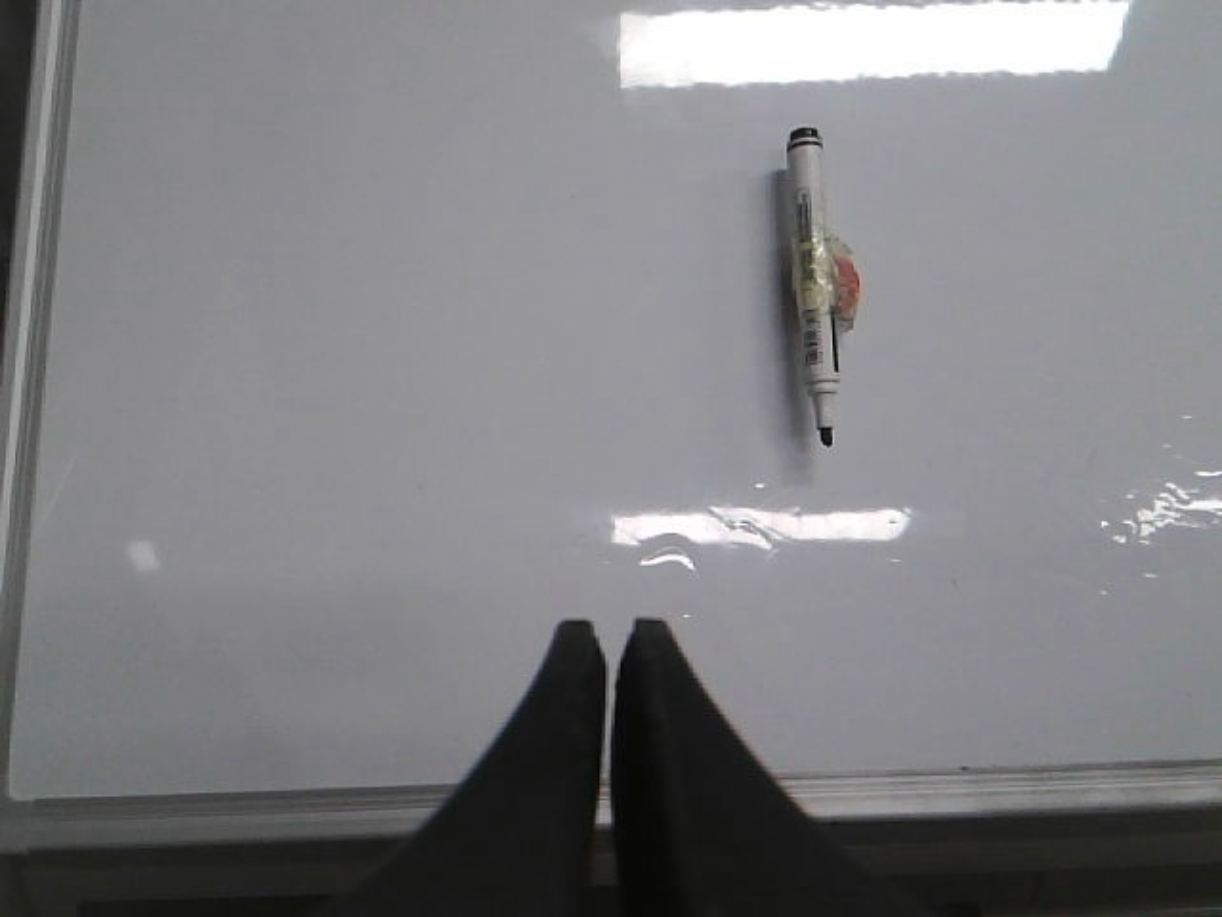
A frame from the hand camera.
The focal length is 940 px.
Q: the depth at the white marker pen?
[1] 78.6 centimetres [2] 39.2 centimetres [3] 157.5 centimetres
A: [2] 39.2 centimetres
